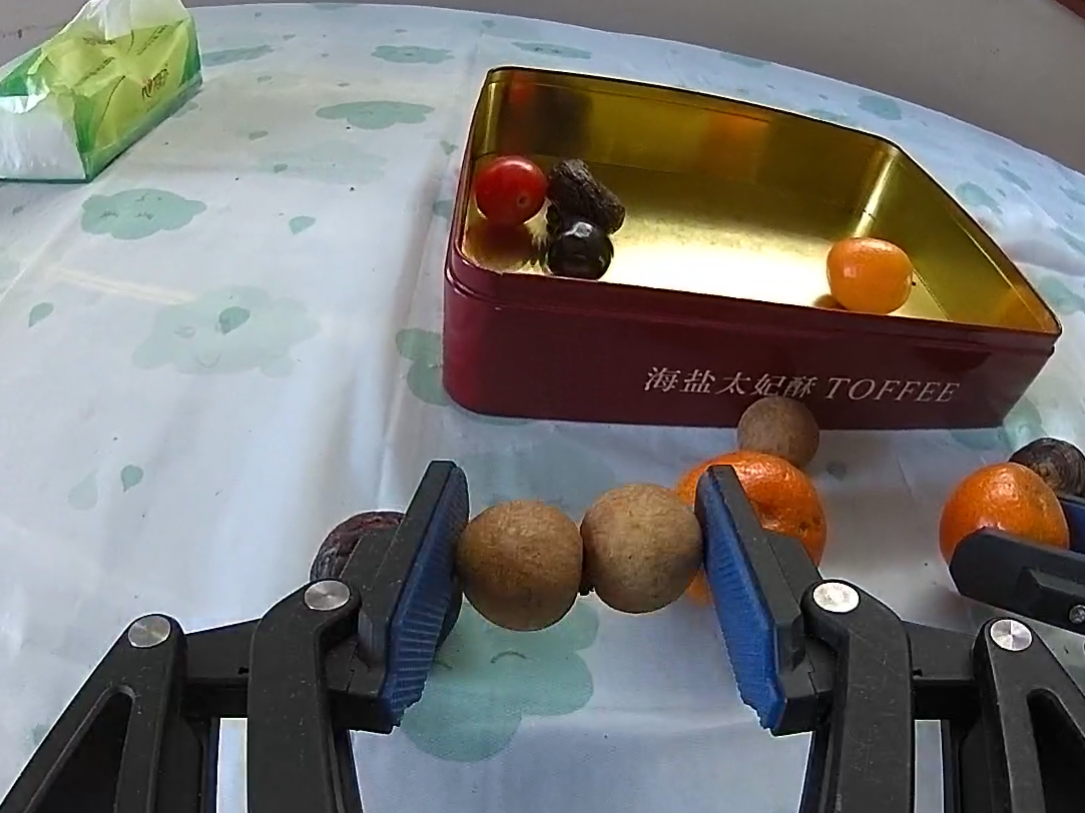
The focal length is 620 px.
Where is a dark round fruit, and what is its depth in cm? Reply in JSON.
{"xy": [578, 251], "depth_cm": 22.8}
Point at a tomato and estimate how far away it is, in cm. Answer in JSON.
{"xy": [512, 188], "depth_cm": 24.5}
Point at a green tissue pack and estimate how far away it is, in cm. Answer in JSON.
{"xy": [116, 71], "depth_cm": 24.5}
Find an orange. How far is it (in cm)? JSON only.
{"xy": [1002, 496], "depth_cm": 13.0}
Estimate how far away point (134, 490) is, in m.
0.14
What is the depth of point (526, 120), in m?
0.30
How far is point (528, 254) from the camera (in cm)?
25.1
